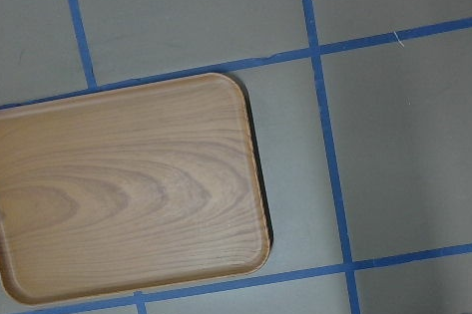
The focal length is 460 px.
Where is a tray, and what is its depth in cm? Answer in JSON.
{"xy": [122, 189], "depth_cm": 51.0}
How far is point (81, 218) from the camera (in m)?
0.516
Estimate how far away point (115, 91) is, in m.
0.497
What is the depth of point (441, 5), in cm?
47.5
